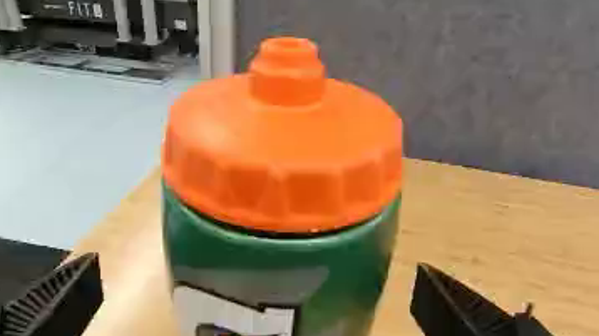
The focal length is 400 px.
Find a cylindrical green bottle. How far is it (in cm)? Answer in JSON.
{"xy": [280, 151], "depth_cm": 11.7}
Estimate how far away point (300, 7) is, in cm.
47.6
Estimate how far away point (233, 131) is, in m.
0.120
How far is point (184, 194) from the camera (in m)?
0.122
